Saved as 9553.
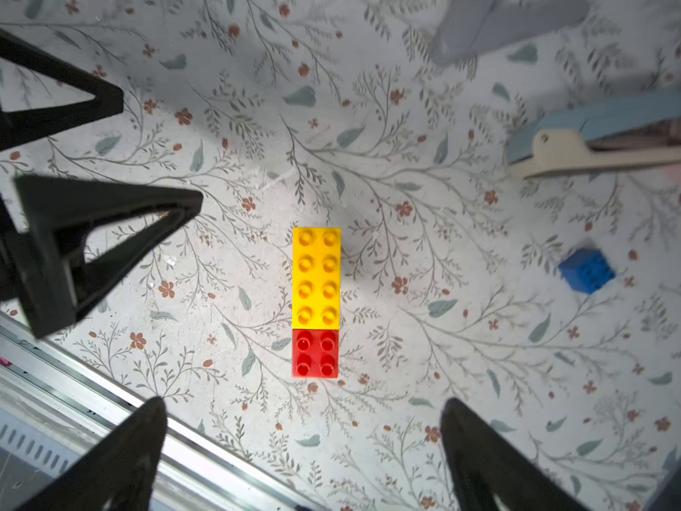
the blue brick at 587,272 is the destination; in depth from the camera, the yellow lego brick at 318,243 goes farther
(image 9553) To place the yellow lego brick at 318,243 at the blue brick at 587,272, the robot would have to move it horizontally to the right in the image.
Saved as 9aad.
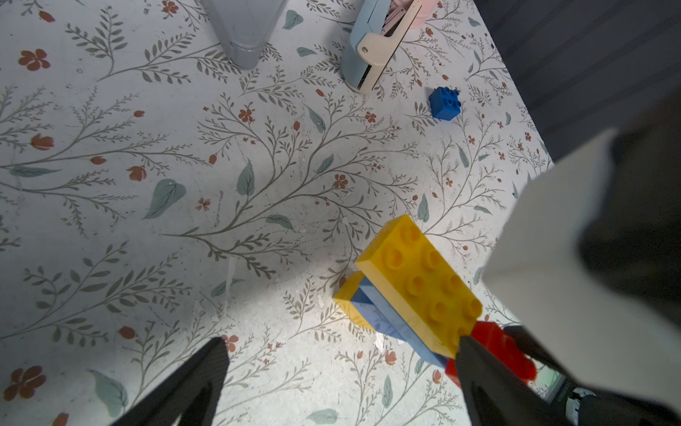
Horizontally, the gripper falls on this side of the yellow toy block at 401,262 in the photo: left
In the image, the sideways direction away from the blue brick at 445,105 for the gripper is left.
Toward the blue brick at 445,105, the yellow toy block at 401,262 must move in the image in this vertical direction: up.
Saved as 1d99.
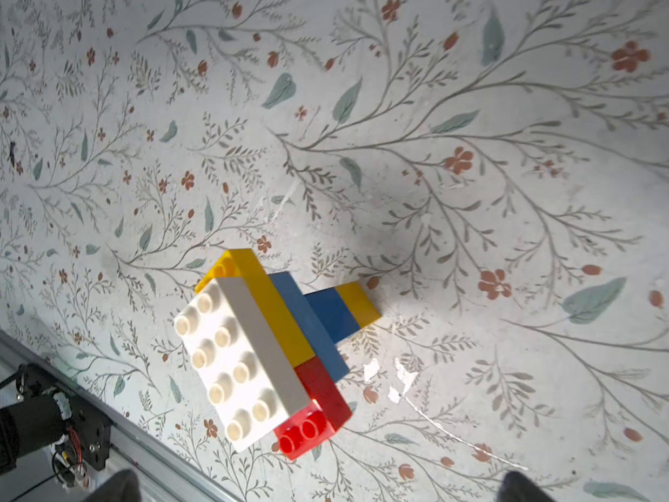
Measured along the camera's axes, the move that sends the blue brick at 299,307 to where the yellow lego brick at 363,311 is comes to 41mm right, 7mm down and 65mm forward.
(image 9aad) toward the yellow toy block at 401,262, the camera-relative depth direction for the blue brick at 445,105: closer
